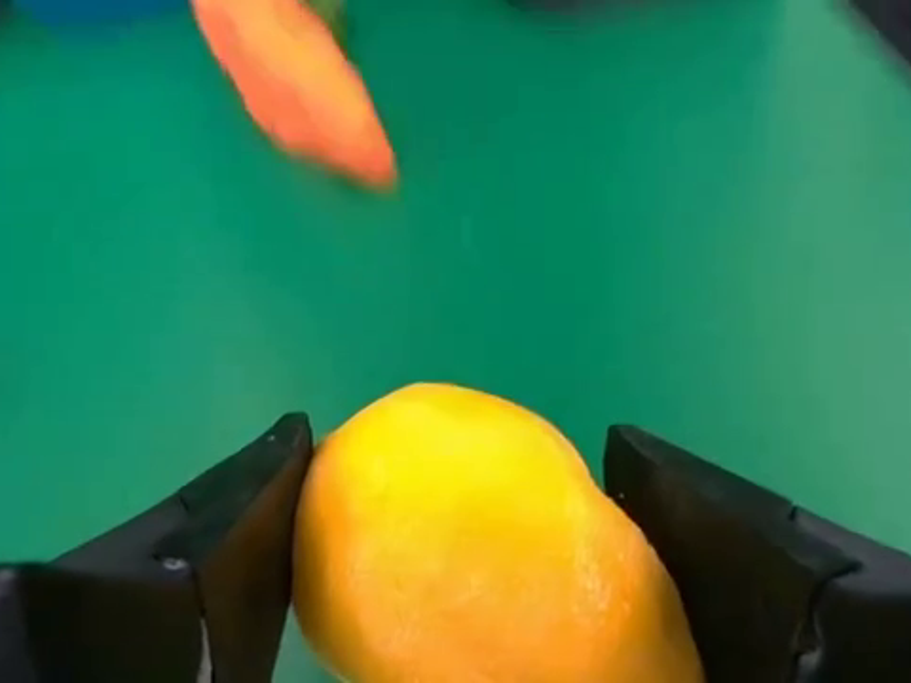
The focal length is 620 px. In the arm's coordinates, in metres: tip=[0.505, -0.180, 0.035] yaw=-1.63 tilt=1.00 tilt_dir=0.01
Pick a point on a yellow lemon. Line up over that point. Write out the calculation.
Yellow lemon: at (479, 541)
Spot straight below the gripper: (455, 454)
Offset right in the image ≈ 0.002 m
Offset up in the image ≈ -0.024 m
Image right, in the arm's axes = (cos(yaw), sin(yaw)) = (cos(-1.63), sin(-1.63)) = (-0.059, -0.998)
Image up, in the arm's axes = (-sin(yaw), cos(yaw)) = (0.998, -0.059)
Move = offset right × image right + offset up × image up = 0.002 × (-0.059, -0.998) + (-0.024) × (0.998, -0.059) = (-0.024, -0.001) m
New position = tip + move = (0.505, -0.180) + (-0.024, -0.001) = (0.481, -0.181) m
Length of the move = √((-0.024)² + (-0.001)²) = 0.024 m
Already lined up (within 0.02 m)? 0.024 ≥ 0.02, so no
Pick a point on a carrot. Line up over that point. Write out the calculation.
Carrot: at (295, 86)
Spot straight below the gripper: (455, 454)
Offset right in the image ≈ -0.045 m
Offset up in the image ≈ 0.137 m
Image right, in the arm's axes = (cos(yaw), sin(yaw)) = (cos(-1.63), sin(-1.63)) = (-0.059, -0.998)
Image up, in the arm's axes = (-sin(yaw), cos(yaw)) = (0.998, -0.059)
Move = offset right × image right + offset up × image up = -0.045 × (-0.059, -0.998) + 0.137 × (0.998, -0.059) = (0.139, 0.037) m
New position = tip + move = (0.505, -0.180) + (0.139, 0.037) = (0.644, -0.143) m
Length of the move = √(0.139² + 0.037²) = 0.144 m
Already lined up (within 0.02 m)? 0.144 ≥ 0.02, so no
